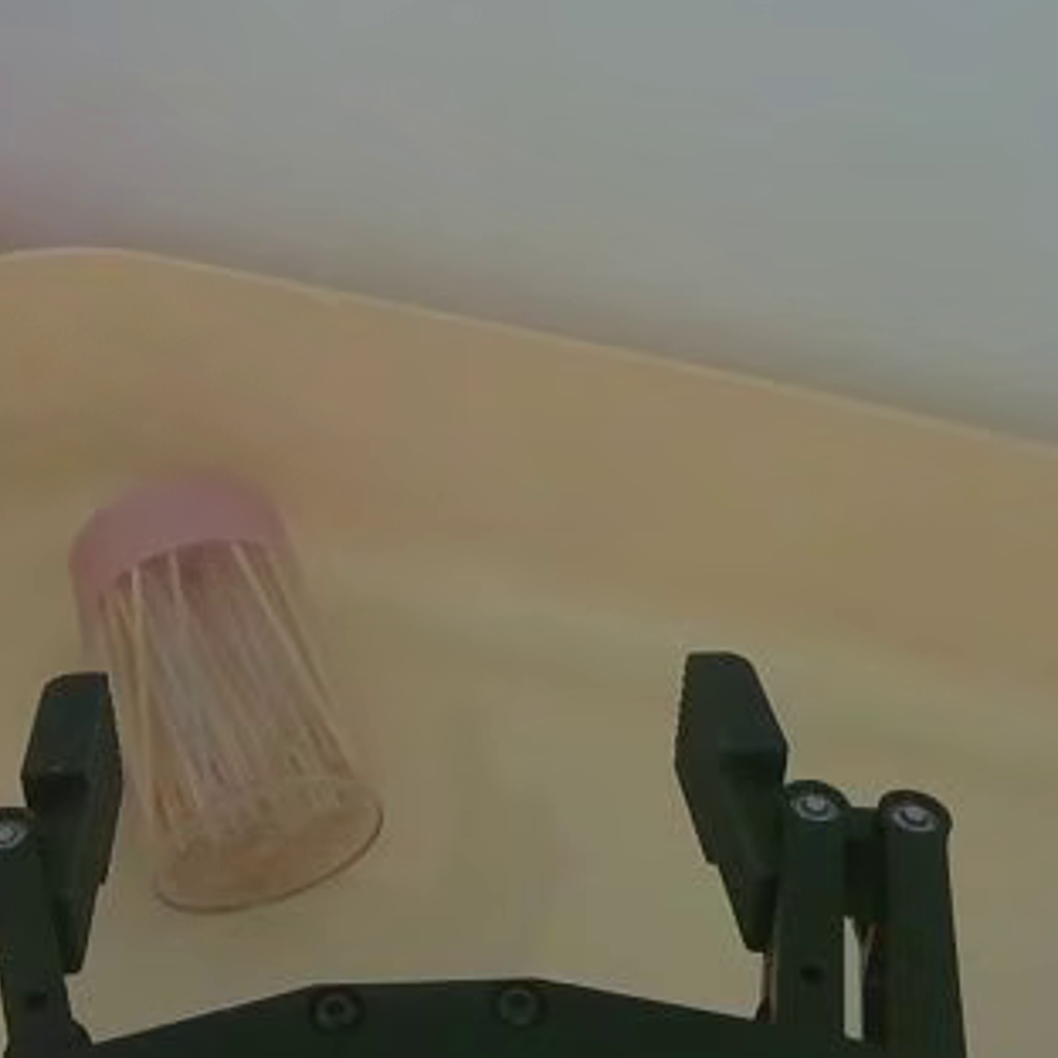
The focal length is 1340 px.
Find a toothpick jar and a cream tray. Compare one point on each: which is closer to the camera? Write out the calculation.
Toothpick jar: pixel (222, 713), depth ~ 26.0 cm
Cream tray: pixel (1022, 662), depth ~ 32.5 cm
Depths: 26.0 < 32.5
Closer: toothpick jar
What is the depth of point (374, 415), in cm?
31.6
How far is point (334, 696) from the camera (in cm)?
27.4
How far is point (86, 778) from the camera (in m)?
0.158
